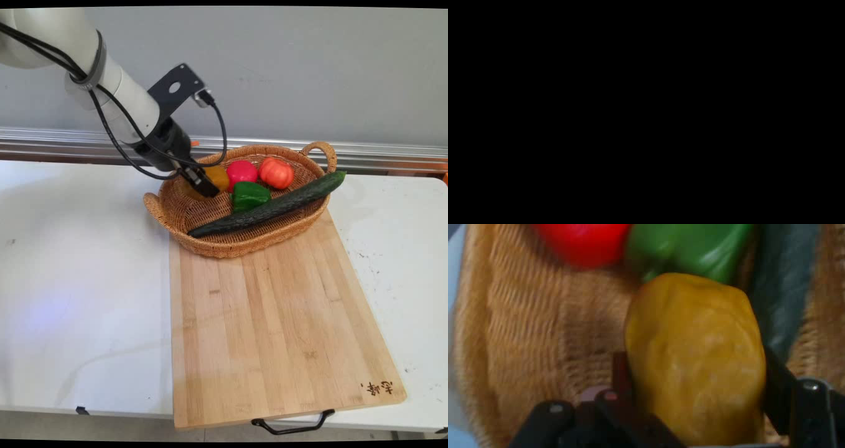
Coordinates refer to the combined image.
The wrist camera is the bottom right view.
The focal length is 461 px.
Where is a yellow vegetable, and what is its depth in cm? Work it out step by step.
Location: (697, 357)
Endpoints: (629, 360), (765, 358)
Span in pixels = √((765 - 629)² + (360 - 358)²) = 136 px
Physical span ≈ 4.7 cm
Distance = focal length · physical span / span in pixels = 461 · 4.7 / 136 = 15.9 cm
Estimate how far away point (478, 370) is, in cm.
28.6
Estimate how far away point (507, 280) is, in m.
0.311
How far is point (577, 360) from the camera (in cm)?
30.8
